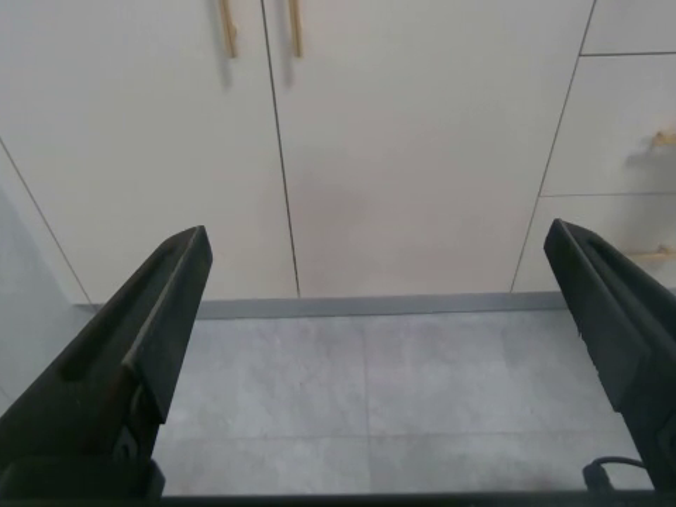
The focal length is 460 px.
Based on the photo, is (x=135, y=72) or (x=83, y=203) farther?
(x=83, y=203)

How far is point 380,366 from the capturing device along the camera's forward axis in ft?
2.888

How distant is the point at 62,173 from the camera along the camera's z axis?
2.256 feet

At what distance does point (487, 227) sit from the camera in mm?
779

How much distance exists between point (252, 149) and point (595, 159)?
530mm

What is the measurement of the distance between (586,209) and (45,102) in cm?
84.4

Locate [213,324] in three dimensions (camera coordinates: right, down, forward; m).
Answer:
(-0.266, 0.152, 0.976)

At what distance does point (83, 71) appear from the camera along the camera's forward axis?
1.944 ft

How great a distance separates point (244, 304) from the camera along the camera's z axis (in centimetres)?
95.2

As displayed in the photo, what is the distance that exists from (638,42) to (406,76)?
0.310m

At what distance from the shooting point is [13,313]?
0.710m

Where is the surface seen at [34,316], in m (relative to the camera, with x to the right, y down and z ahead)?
(-0.507, 0.105, 0.759)

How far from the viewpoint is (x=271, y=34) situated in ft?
1.875

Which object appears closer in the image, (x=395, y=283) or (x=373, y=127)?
(x=373, y=127)

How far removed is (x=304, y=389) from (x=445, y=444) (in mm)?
269

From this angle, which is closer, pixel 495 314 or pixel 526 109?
pixel 526 109

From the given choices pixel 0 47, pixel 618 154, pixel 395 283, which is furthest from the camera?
pixel 395 283

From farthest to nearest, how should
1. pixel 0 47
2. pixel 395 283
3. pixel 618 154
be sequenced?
pixel 395 283 → pixel 618 154 → pixel 0 47

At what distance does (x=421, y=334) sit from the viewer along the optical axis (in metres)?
0.941

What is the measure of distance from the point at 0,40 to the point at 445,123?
0.586m

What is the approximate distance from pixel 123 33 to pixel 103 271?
425 millimetres

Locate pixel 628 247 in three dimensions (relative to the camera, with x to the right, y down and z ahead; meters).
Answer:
(0.543, -0.012, 0.827)

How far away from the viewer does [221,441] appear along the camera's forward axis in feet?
2.525
